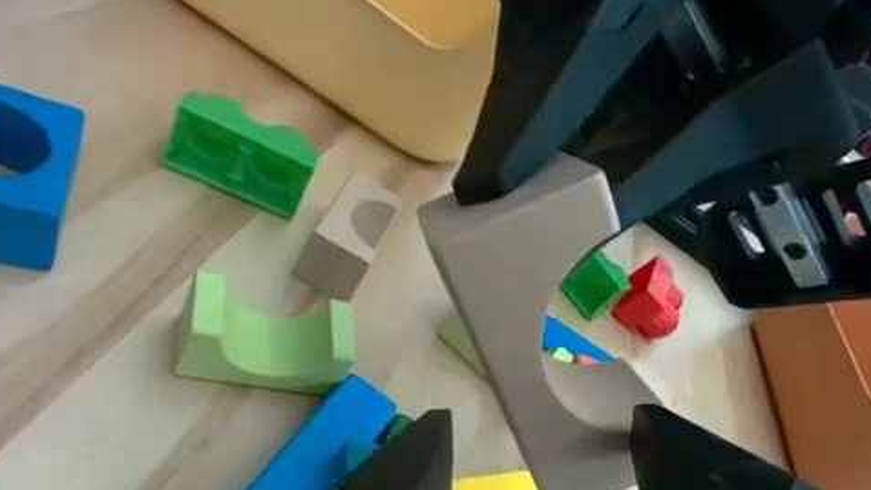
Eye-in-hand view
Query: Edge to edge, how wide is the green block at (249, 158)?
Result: Around 0.035 m across.
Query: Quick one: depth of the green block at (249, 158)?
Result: 0.274 m, roughly.
